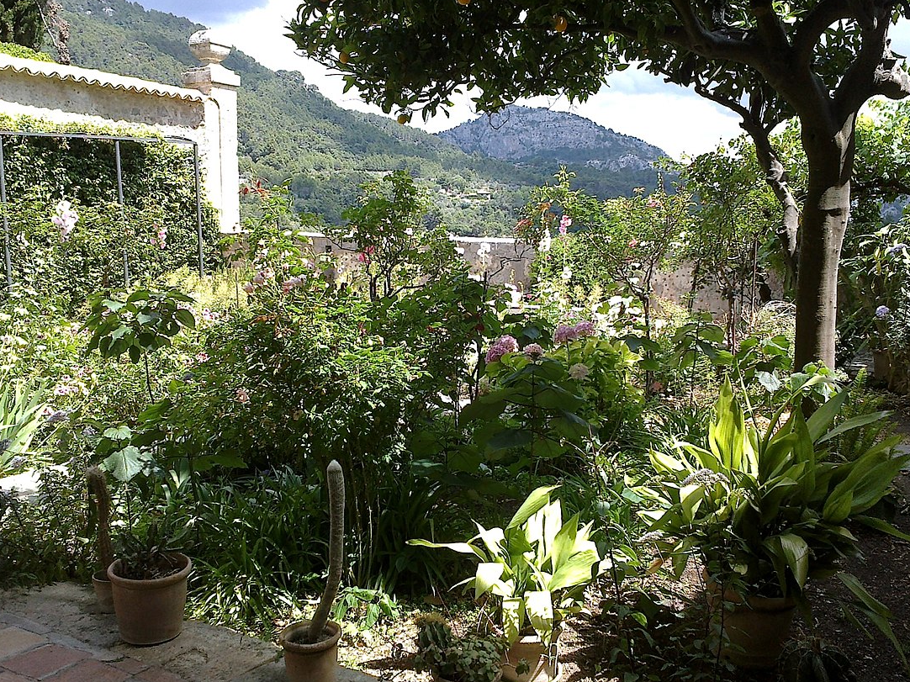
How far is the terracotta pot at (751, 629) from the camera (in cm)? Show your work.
Opposite edges: (706, 577), (773, 667)
Real span ≈ 30.9 cm
Apparent span = √((773 − 706)² + (667 − 577)²) = 112 px
Focal length ≈ 740 px
Distance = focal length × real span / apparent span = 740 × 30.9 / 112 = 204.2 cm
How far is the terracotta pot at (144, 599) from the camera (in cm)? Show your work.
Opposite edges: (167, 554), (166, 642)
Real span ≈ 25.8 cm
Apparent span = √((167 − 166)² + (642 − 554)²) = 88 px
Distance = focal length × real span / apparent span = 740 × 25.8 / 88 = 217.0 cm
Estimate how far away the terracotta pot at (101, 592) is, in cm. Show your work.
Opposite edges: (100, 571), (109, 613)
Real span ≈ 14.0 cm
Apparent span = √((109 − 100)² + (613 − 571)²) = 43 px
Distance = focal length × real span / apparent span = 740 × 14.0 / 43 = 240.9 cm
